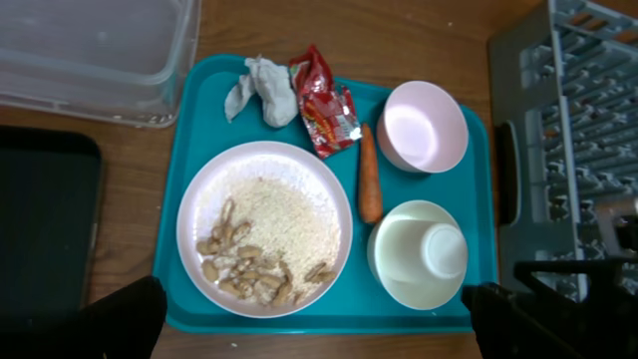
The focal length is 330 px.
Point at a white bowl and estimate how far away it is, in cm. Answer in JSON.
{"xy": [422, 128], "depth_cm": 44.3}
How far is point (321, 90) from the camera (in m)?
0.401
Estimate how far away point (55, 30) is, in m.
0.339
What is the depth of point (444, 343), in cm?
39.7
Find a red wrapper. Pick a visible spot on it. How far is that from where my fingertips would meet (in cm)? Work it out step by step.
Where the fingertips would meet: at (316, 294), depth ≈ 9.5 cm
Red wrapper: at (326, 105), depth ≈ 39.9 cm
Forward = object depth - fingertip depth = 39.9 - 9.5 = 30.4 cm
Right of the fingertips ≈ 0.9 cm
Down from the fingertips ≈ -12.6 cm
Total distance = √(forward² + right² + down²) = √(30.4² + 0.9² + (-12.6)²) = 32.9 cm
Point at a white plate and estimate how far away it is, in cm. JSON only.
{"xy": [275, 160], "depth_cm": 37.1}
